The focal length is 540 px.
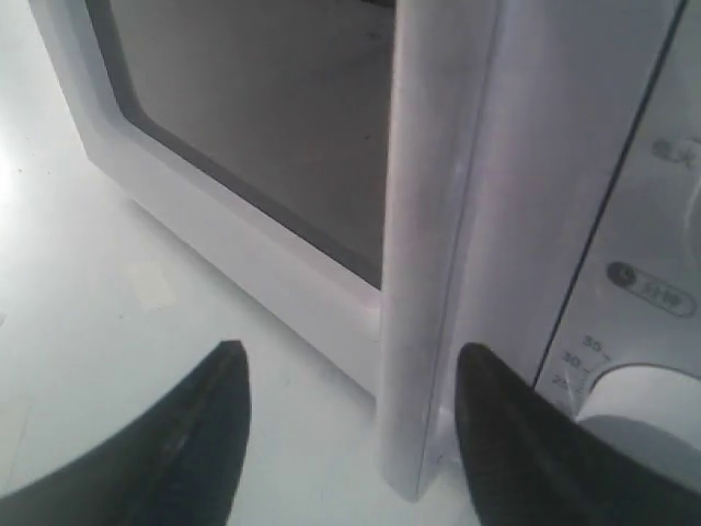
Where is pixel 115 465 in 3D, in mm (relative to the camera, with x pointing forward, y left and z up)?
(69, 29, -28)

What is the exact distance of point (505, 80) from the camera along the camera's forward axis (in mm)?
107

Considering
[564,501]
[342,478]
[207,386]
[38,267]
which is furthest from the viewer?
[38,267]

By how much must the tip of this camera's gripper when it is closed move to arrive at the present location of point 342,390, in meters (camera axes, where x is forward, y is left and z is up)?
(0.147, 0.003, -0.043)

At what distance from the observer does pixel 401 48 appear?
0.110 meters

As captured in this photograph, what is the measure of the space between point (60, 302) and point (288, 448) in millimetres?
161

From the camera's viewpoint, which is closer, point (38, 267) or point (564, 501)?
point (564, 501)

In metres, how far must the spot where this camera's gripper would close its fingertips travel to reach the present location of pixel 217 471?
0.037

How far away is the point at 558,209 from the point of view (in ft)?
0.396

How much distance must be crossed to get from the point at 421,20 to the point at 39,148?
0.427 meters

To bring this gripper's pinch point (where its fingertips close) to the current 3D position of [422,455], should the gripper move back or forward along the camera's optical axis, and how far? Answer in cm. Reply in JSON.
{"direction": "forward", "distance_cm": 7.9}

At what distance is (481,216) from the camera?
131 mm

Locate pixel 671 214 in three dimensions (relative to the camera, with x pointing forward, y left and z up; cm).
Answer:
(10.4, -6.2, 0.5)

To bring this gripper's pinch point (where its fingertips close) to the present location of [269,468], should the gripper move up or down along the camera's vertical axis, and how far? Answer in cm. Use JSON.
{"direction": "down", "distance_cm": 6.7}

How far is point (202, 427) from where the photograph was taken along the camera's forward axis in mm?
80

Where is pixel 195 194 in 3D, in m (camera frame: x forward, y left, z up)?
(0.282, 0.080, 0.024)

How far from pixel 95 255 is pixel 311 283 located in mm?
179

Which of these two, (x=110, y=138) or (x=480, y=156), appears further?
(x=110, y=138)

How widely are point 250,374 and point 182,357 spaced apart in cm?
3.7

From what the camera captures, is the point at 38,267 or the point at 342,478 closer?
the point at 342,478

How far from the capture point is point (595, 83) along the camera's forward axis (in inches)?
4.01

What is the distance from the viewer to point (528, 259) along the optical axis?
133 mm

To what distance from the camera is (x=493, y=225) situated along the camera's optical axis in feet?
0.431

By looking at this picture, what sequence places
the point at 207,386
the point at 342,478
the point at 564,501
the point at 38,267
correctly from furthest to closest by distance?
the point at 38,267 > the point at 342,478 > the point at 207,386 > the point at 564,501

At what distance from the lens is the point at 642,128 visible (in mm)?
101

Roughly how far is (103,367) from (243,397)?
0.200 m
